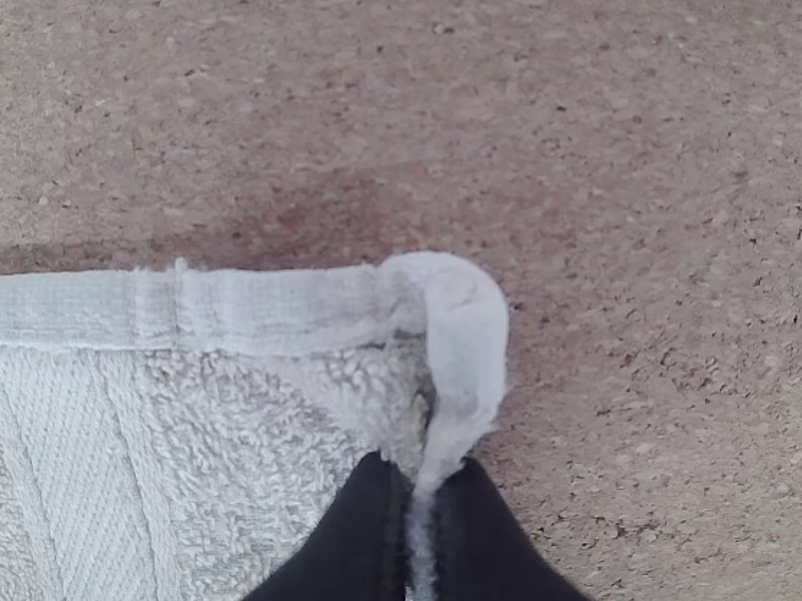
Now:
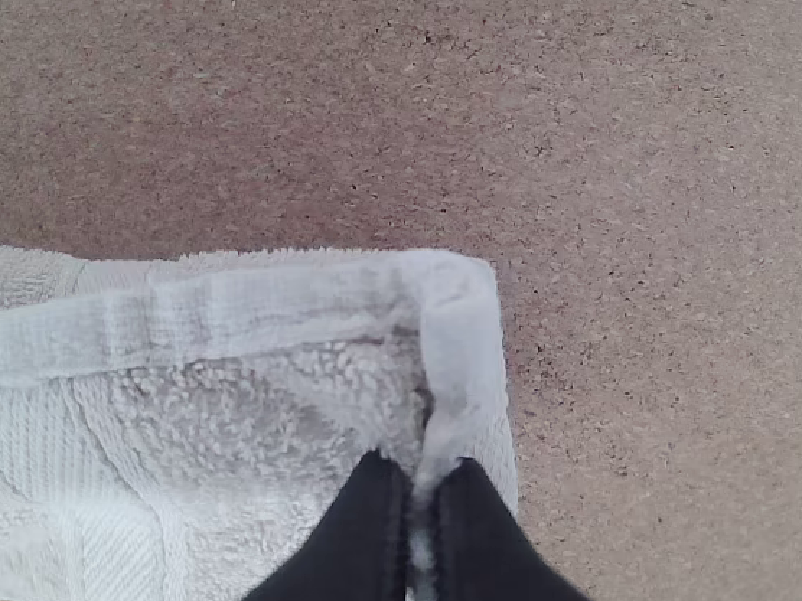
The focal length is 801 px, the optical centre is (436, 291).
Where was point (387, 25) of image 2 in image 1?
[558, 522]
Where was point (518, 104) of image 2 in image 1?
[738, 589]
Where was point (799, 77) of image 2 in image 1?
out of view
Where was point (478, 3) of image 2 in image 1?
[699, 465]
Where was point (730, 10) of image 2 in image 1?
out of view
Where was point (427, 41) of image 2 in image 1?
[621, 536]
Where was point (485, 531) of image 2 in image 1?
on the gripper
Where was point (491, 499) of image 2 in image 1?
on the gripper
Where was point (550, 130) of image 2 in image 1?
out of view
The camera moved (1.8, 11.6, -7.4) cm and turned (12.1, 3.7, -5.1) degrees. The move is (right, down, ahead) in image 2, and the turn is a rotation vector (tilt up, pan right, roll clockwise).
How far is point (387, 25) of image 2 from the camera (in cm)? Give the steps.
In image 1: (558, 522)
Lens distortion: too large to triangulate
Estimated depth ≈ 17.2 cm
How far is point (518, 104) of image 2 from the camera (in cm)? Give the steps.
In image 1: (738, 589)
Lens distortion: too large to triangulate
Estimated depth ≈ 17.4 cm
